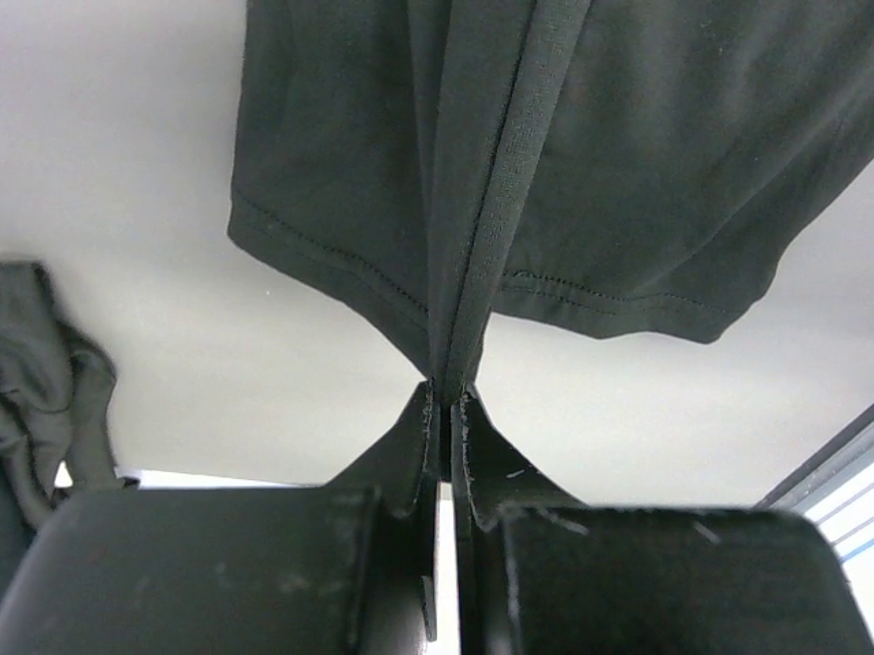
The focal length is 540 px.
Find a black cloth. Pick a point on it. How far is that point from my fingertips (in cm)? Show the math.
Where the fingertips would meet: at (447, 397), depth ≈ 14.9 cm
Black cloth: at (596, 169), depth ≈ 17.5 cm
Ahead = object depth - fingertip depth = 17.5 - 14.9 = 2.6 cm
Right of the fingertips ≈ 4.9 cm
Down from the fingertips ≈ -7.1 cm
Straight-line distance = sqrt(ahead^2 + right^2 + down^2) = sqrt(2.6^2 + 4.9^2 + (-7.1)^2) = 9.0 cm
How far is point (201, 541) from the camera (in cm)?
3.3
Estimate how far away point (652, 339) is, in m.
0.235
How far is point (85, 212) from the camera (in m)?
0.196
